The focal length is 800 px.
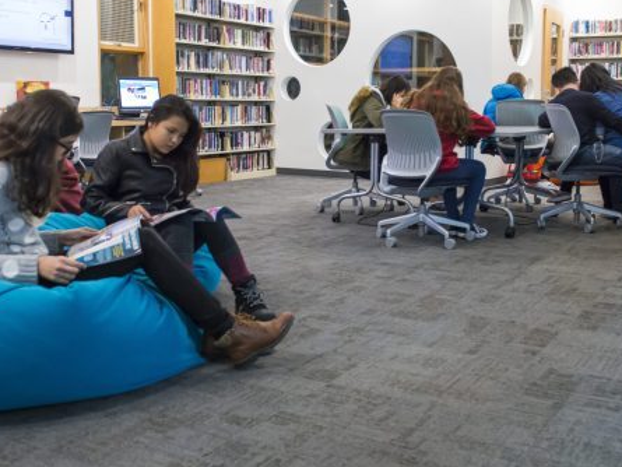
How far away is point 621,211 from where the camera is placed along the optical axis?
5982 millimetres

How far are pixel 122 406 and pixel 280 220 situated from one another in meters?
3.93

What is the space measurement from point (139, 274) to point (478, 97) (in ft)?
22.5

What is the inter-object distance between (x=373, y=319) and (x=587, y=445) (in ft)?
4.67

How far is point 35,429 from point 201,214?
107cm

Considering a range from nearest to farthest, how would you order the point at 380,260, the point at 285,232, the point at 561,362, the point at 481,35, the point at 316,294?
the point at 561,362 → the point at 316,294 → the point at 380,260 → the point at 285,232 → the point at 481,35

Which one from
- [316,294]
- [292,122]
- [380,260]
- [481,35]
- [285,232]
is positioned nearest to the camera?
[316,294]

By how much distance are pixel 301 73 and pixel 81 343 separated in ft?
26.9

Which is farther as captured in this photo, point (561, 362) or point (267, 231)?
point (267, 231)

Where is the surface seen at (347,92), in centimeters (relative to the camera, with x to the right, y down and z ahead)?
(45, -175, 994)

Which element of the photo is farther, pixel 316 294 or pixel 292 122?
pixel 292 122

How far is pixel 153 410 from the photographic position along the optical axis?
8.35 ft

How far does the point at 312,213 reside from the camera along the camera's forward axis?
6.84 m

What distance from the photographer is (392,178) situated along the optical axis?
17.3 ft

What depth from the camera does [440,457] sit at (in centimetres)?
216

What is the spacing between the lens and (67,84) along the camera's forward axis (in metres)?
8.22

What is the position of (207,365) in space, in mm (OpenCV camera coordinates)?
(-369, 474, 2941)

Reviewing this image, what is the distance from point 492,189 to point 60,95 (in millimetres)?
5005

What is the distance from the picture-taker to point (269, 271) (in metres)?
4.50

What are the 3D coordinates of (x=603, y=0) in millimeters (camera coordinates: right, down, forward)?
(4305, -3432, 11433)

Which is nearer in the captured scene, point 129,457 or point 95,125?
point 129,457

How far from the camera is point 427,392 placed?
2651 millimetres

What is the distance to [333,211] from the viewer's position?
7.01 m
